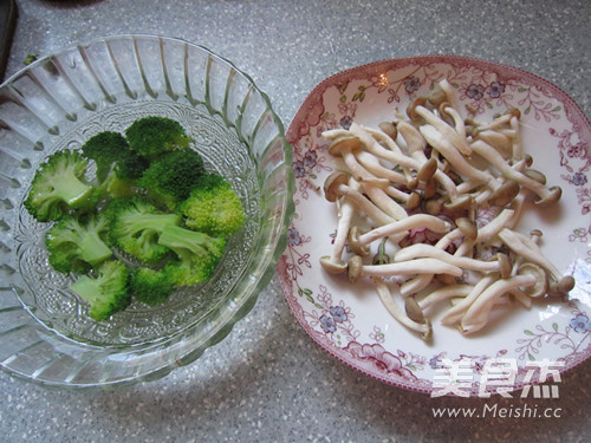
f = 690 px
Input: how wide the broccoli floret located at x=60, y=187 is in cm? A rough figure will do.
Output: 5 cm.
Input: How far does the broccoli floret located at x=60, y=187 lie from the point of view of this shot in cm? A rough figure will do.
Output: 44 cm.
